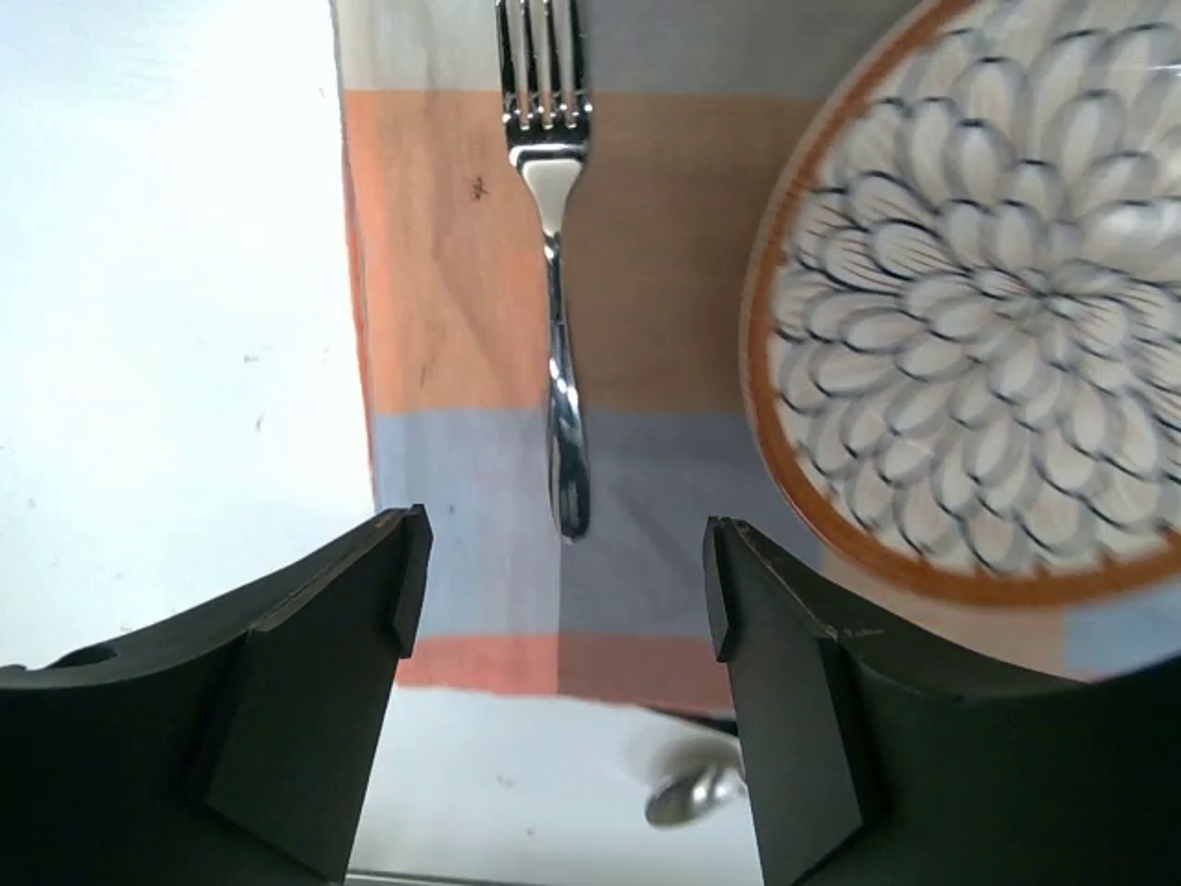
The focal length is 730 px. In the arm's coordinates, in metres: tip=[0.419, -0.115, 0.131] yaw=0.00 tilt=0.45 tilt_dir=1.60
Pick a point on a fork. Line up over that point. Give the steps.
Fork: at (547, 102)
Spot straight below the gripper: (580, 363)
Offset right in the picture ≈ -0.010 m
Offset up in the picture ≈ 0.081 m
Picture right, in the arm's axes = (cos(yaw), sin(yaw)) = (cos(0.00), sin(0.00)) = (1.000, 0.000)
Picture up, in the arm's axes = (-sin(yaw), cos(yaw)) = (0.000, 1.000)
Move = offset right * picture right + offset up * picture up = -0.010 * (1.000, 0.000) + 0.081 * (0.000, 1.000) = (-0.010, 0.081) m
Target = tip + move = (0.419, -0.115) + (-0.010, 0.081) = (0.409, -0.034) m
Length of the move = sqrt((-0.010)^2 + 0.081^2) = 0.082 m
Lined up to begin with (within 0.02 m)? 0.082 >= 0.02, so no
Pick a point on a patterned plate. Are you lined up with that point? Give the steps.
Patterned plate: at (962, 349)
Spot straight below the gripper: (580, 363)
Offset right in the picture ≈ 0.127 m
Offset up in the picture ≈ 0.008 m
Picture right, in the arm's axes = (cos(yaw), sin(yaw)) = (cos(0.00), sin(0.00)) = (1.000, 0.000)
Picture up, in the arm's axes = (-sin(yaw), cos(yaw)) = (0.000, 1.000)
Move = offset right * picture right + offset up * picture up = 0.127 * (1.000, 0.000) + 0.008 * (0.000, 1.000) = (0.127, 0.008) m
Target = tip + move = (0.419, -0.115) + (0.127, 0.008) = (0.546, -0.107) m
Length of the move = sqrt(0.127^2 + 0.008^2) = 0.127 m
Lined up (within 0.02 m)? 0.127 >= 0.02, so no
